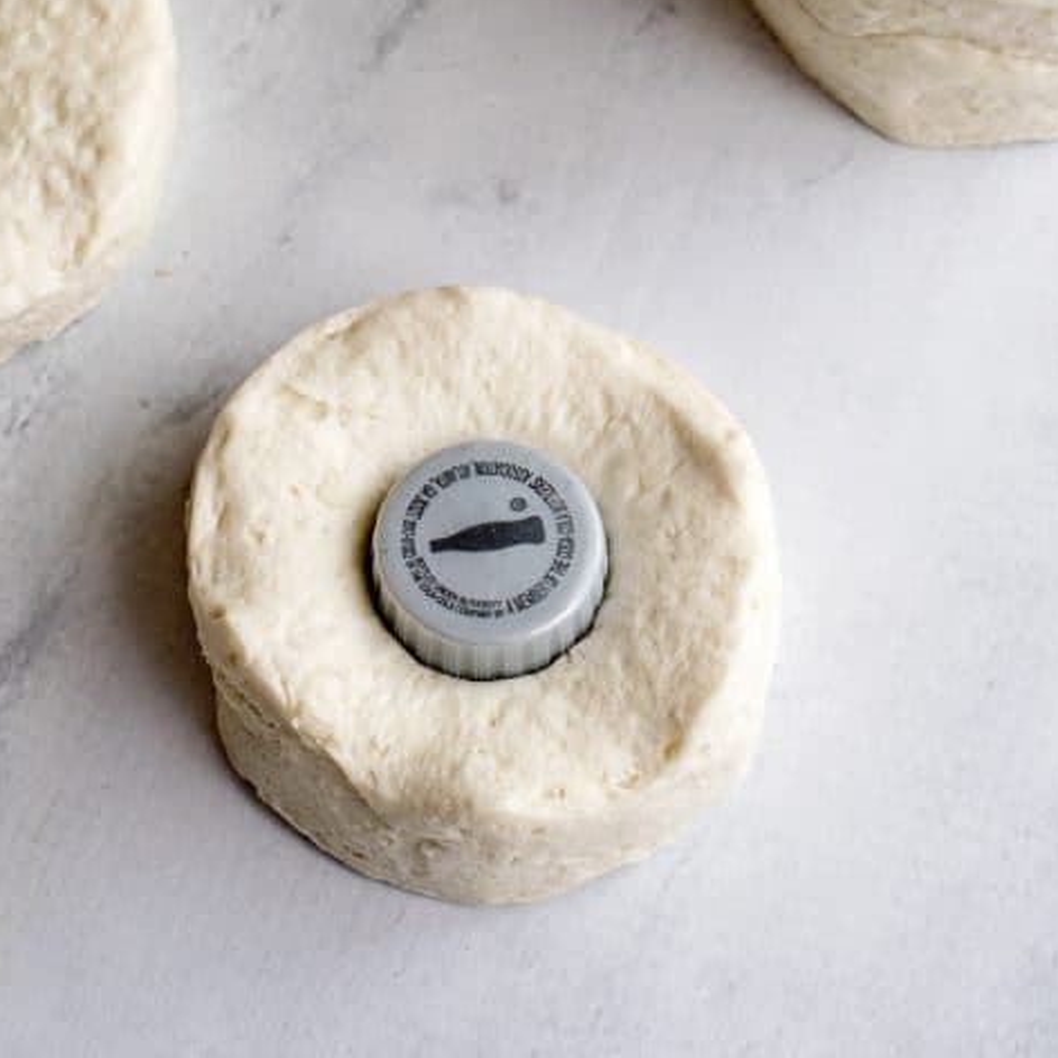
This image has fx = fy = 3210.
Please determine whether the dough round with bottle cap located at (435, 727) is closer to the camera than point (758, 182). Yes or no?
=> yes
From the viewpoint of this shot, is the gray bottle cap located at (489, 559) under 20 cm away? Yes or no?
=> no
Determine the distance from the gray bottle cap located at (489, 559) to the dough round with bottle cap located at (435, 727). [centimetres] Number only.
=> 2.1
